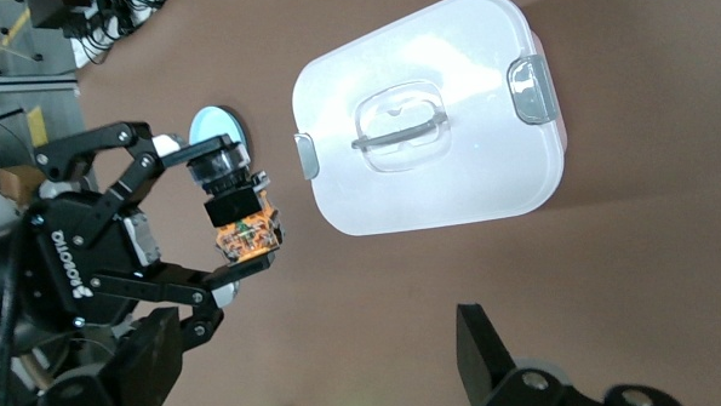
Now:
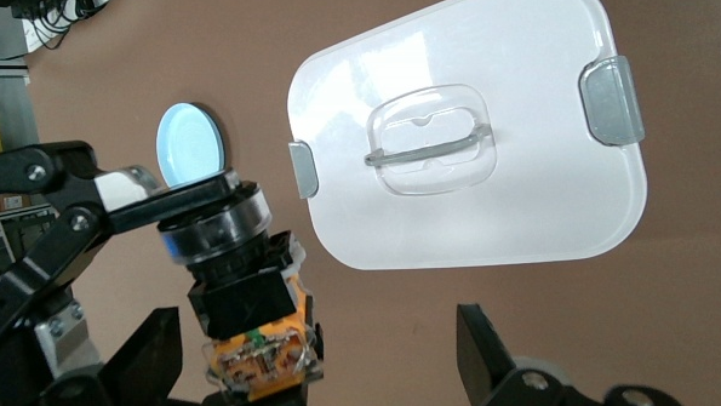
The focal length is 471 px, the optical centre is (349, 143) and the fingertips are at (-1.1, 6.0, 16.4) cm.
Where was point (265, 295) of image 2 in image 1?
[245, 200]
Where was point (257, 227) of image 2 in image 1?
[240, 163]
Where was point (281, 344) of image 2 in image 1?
[255, 230]
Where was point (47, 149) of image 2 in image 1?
[128, 124]
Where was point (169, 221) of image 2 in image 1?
[192, 160]
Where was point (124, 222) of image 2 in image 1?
[168, 162]
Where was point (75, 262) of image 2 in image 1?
[143, 186]
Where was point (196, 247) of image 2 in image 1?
[207, 173]
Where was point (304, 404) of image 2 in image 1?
[269, 263]
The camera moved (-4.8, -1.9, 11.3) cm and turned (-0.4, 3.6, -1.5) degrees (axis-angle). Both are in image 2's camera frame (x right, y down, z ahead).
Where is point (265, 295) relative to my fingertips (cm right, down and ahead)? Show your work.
In image 1: (245, 200)
Lens distortion: small
With the camera's turn undone = (245, 200) rotated by (0.4, -3.6, 1.5) degrees = (212, 194)
Disparity in y = 194 - 295 = -101 px
Pixels from centre = 194 - 143 = 51 px
Depth = (focal length · move down - pixels from centre · move ahead) / disparity = (471 · (-1.9) - 51 · 11.3) / (-101) = (-894.9 - 576.3) / (-101) = -1471.2 / (-101) = 14.6 cm
Right of the camera = (x - centre x) · depth / focal length = (265 - 349) · 14.6 / 471 = -2.6 cm
Down from the camera = (y - centre y) · depth / focal length = (295 - 143) · 14.6 / 471 = 4.7 cm
Offset = (right, down, depth) - fingertips = (-2.6, 4.7, 14.6) - (-1.1, 6.0, 16.4) = (-1.5, -1.3, -1.8) cm
If I closed now, would that point be between the fingertips? maybe
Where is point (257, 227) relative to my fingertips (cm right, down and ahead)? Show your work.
In image 1: (240, 163)
Lens distortion: small
With the camera's turn undone = (240, 163) rotated by (0.4, -3.6, 1.5) degrees = (208, 157)
Disparity in y = 157 - 227 = -70 px
Pixels from centre = 157 - 143 = 14 px
Depth = (focal length · move down - pixels from centre · move ahead) / disparity = (471 · (-1.9) - 14 · 11.3) / (-70) = (-894.9 - 158.2) / (-70) = -1053.1 / (-70) = 15.0 cm
Right of the camera = (x - centre x) · depth / focal length = (257 - 349) · 15.0 / 471 = -2.9 cm
Down from the camera = (y - centre y) · depth / focal length = (227 - 143) · 15.0 / 471 = 2.7 cm
Offset = (right, down, depth) - fingertips = (-2.9, 2.7, 15.0) - (-1.1, 6.0, 16.4) = (-1.8, -3.3, -1.4) cm
If I closed now, would that point be between the fingertips? no
